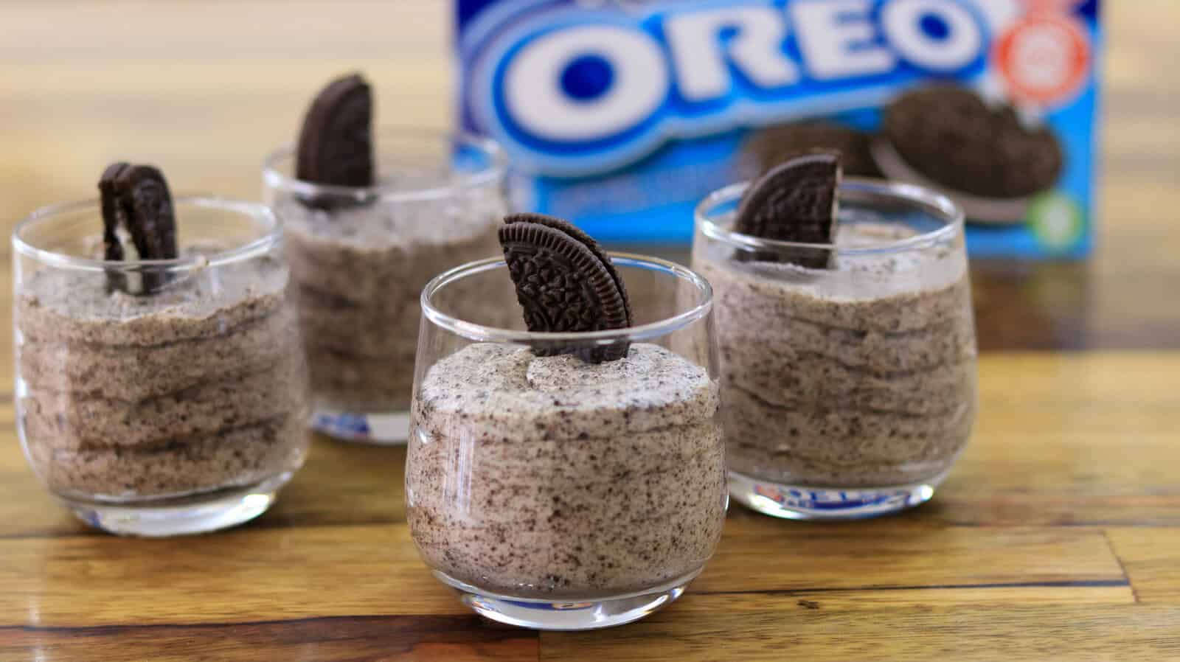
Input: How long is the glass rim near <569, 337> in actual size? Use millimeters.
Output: Roughly 66 mm at its longest.
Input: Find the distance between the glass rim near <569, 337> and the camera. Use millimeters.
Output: Close to 478 mm.
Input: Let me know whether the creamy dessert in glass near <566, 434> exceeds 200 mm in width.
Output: No
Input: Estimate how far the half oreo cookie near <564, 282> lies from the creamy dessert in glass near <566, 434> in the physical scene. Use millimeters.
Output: Just about 41 mm.
